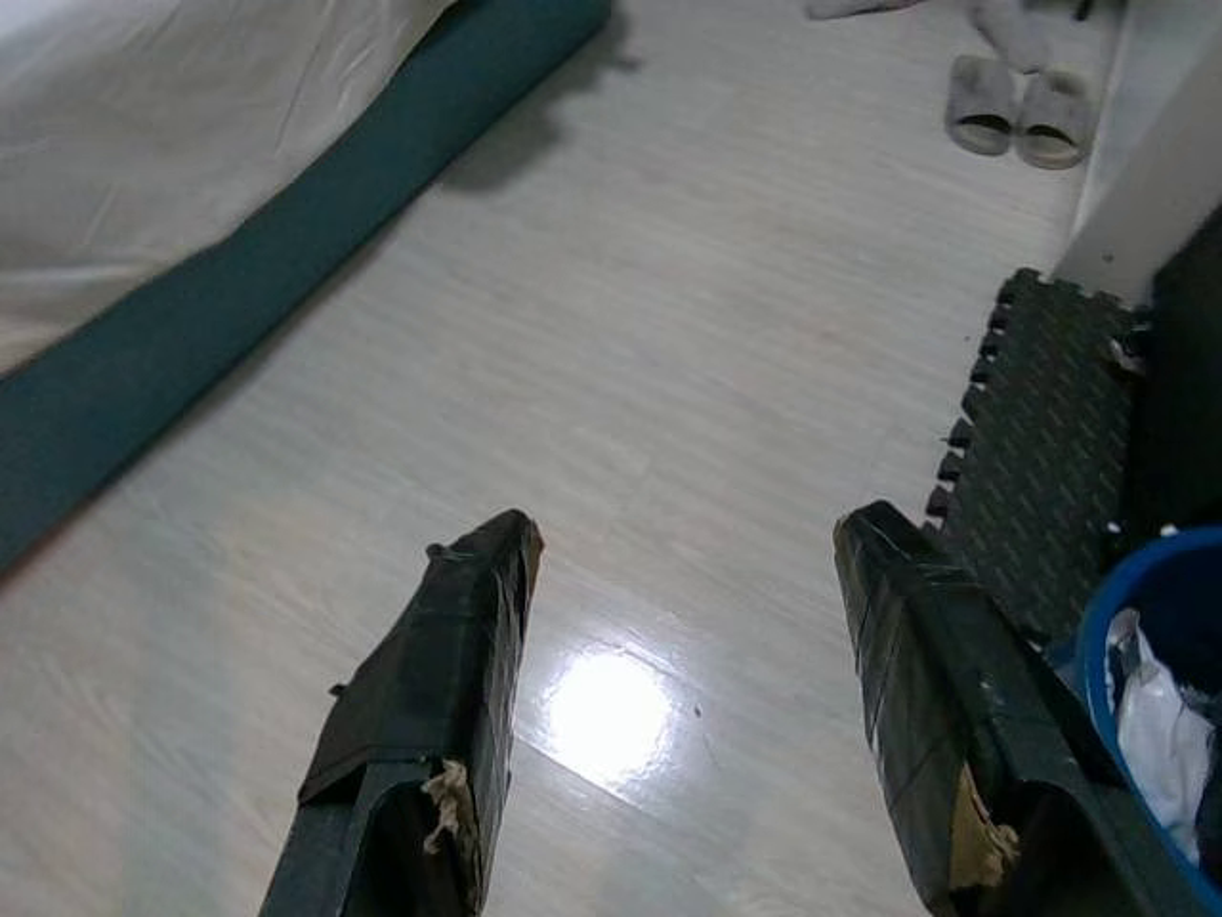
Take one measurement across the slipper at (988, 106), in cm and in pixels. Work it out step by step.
Physical size ≈ 10.7 cm
Edges: (947, 101), (1015, 110)
Size in pixels = √((1015 − 947)² + (110 − 101)²) = 69 px
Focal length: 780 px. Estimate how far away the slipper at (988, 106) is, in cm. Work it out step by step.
Depth = focal length × physical size ÷ size in pixels = 780 × 10.7 ÷ 69 = 121.0 cm
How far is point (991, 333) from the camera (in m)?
1.01
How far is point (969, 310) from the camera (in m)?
1.04
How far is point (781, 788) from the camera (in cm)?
70.2
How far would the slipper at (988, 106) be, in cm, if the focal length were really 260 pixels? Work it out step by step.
Depth = focal length × physical size ÷ size in pixels = 260 × 10.7 ÷ 69 = 40.3 cm
